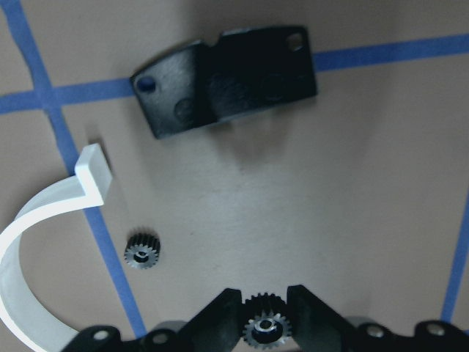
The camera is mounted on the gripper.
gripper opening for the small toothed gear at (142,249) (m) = 0.020
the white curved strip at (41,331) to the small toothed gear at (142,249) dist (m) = 0.103
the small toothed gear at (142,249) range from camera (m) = 0.211
